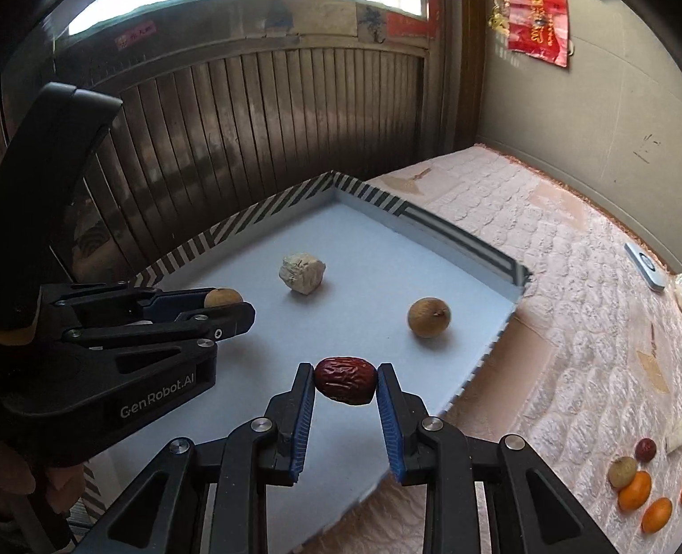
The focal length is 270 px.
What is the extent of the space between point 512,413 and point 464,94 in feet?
2.312

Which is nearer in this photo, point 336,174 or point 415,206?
point 415,206

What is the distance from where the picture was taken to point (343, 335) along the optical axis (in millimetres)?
178

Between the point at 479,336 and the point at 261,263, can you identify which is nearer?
the point at 479,336

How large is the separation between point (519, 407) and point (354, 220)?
0.723 feet

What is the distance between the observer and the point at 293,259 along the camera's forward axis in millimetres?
192

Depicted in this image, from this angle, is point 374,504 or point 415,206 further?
point 415,206

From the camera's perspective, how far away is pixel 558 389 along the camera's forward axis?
0.136 meters

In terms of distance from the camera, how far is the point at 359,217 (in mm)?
275

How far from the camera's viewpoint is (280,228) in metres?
0.265

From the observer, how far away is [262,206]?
243mm

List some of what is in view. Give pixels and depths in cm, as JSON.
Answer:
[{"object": "wrinkled red date", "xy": [346, 381], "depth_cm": 10.5}, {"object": "pale chunk", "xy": [301, 273], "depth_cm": 18.8}]

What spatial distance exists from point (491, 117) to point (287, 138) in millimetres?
583

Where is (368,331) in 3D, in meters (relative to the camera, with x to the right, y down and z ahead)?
(0.018, 0.036, 0.180)

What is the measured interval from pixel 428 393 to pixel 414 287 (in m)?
0.086

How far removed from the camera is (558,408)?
12.6 cm

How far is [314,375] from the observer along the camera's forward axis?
111 mm

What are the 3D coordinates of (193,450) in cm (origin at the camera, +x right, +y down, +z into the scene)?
(-4.4, 5.0, 6.0)
